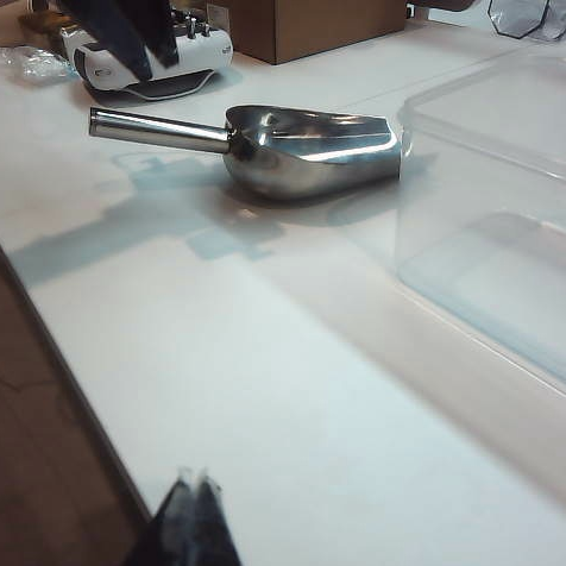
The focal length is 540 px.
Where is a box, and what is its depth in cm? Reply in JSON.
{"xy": [507, 213], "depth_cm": 27.1}
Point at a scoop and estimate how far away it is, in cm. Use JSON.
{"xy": [287, 153], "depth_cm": 38.2}
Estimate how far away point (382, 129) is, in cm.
41.4
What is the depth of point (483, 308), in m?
0.304
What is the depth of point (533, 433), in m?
0.240
